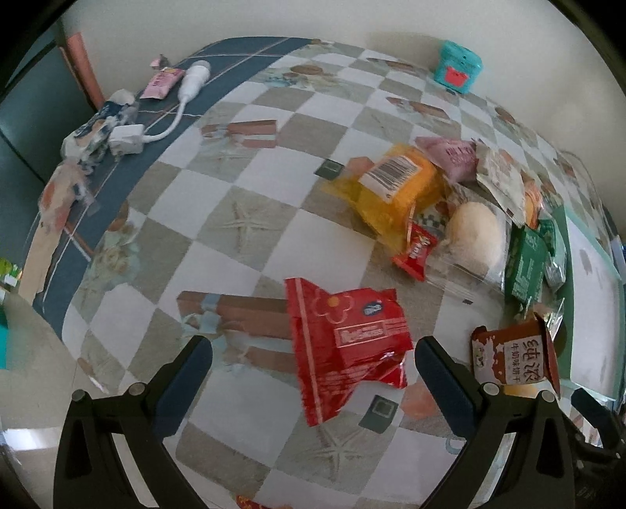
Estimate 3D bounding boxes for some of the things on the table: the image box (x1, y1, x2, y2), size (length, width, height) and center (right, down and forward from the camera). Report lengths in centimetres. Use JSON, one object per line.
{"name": "red snack packet", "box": [285, 278, 413, 426], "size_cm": [7.2, 6.2, 4.8], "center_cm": [2.1, 5.0, 12.8]}
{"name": "clear plastic wrapper", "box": [427, 183, 511, 291], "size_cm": [7.1, 6.5, 4.0], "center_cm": [12.7, -1.3, 16.3]}
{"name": "yellow snack packet", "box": [325, 144, 443, 252], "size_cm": [8.6, 6.3, 4.6], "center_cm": [6.1, -4.8, 17.3]}

